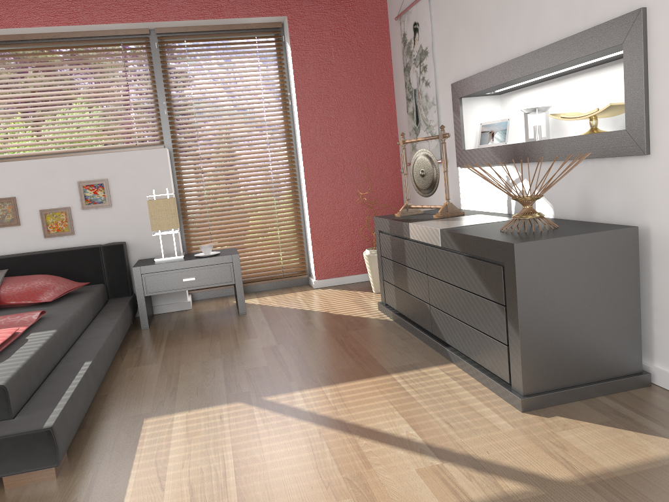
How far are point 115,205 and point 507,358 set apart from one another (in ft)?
10.1

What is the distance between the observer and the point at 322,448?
1.95 m

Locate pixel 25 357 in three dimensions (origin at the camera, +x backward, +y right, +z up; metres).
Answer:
(-2.30, -1.23, -0.42)

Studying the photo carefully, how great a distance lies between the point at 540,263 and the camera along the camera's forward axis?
204 cm

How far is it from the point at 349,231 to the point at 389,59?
4.57 ft

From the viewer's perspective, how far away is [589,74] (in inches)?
107

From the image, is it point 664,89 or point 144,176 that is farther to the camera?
point 144,176

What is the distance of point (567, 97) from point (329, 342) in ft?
5.76

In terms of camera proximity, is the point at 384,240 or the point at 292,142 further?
the point at 292,142

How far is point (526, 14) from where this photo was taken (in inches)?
107

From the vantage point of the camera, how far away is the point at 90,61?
14.0ft

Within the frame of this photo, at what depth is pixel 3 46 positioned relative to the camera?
4126mm

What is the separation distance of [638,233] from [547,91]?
3.81ft

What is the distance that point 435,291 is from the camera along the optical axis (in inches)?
110

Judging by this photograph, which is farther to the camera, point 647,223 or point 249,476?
point 647,223

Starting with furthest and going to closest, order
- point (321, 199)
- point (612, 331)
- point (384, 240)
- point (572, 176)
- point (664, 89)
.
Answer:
point (321, 199)
point (384, 240)
point (572, 176)
point (612, 331)
point (664, 89)

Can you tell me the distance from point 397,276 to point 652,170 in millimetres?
1533

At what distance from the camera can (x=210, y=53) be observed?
175 inches

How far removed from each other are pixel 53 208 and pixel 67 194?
0.14 metres

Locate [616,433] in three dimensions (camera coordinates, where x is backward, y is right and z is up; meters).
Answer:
(-1.85, 0.90, -0.58)

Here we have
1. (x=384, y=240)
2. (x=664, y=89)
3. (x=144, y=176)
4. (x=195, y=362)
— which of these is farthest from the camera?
(x=144, y=176)

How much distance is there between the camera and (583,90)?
9.13ft

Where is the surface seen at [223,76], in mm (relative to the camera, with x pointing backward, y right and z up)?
(-4499, -860, 1357)
